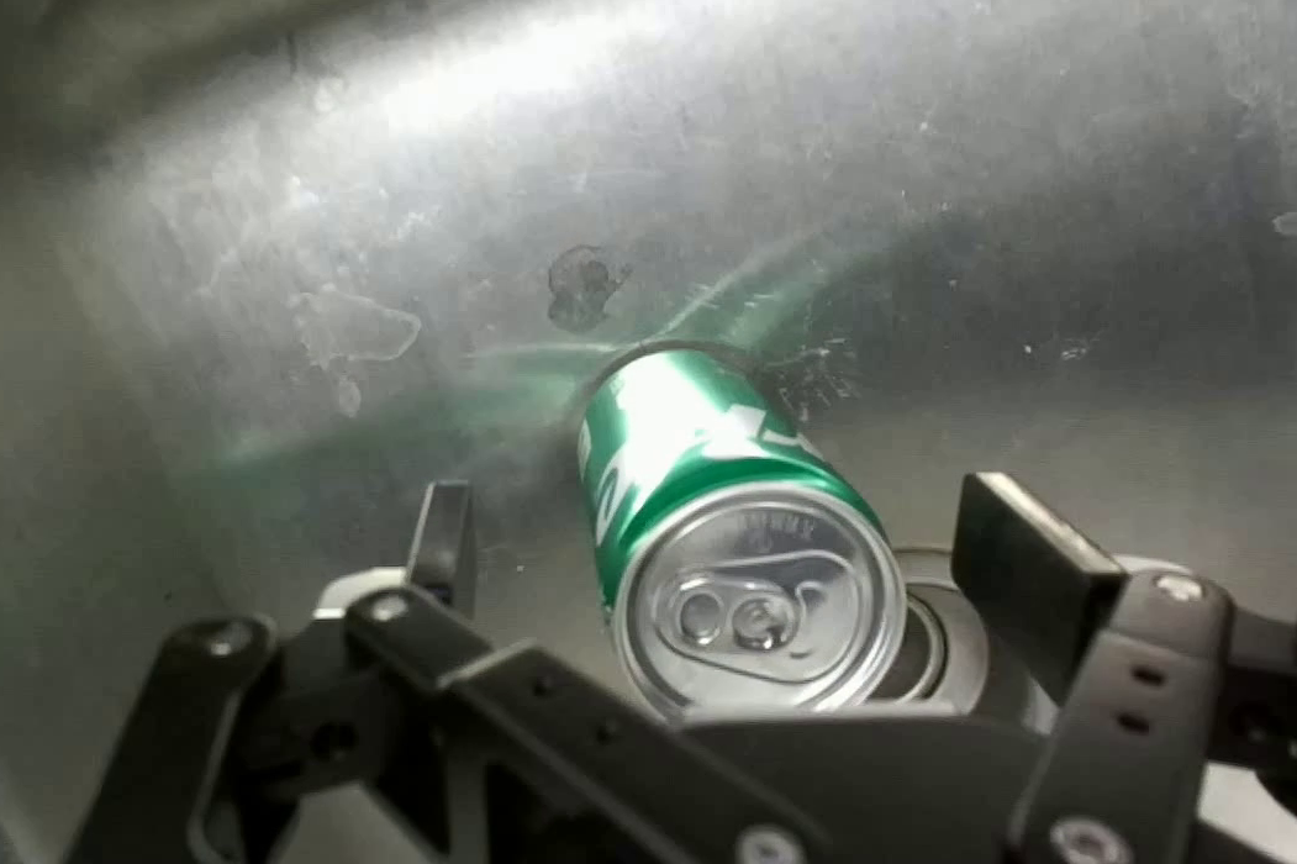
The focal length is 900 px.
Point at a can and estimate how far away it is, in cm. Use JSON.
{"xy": [671, 433], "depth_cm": 19.0}
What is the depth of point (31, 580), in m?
0.179
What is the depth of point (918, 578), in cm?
28.4
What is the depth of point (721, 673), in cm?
16.9
